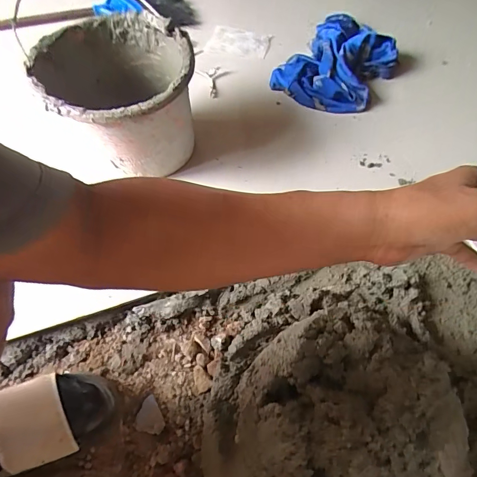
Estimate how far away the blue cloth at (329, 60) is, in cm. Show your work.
Edge pixels: (278, 65), (365, 110)
Real span ≈ 23.7 cm
Apparent span = √((365 − 278)² + (110 − 65)²) = 98 px
Focal length ≈ 340 px
Distance = focal length × real span / apparent span = 340 × 23.7 / 98 = 82.2 cm
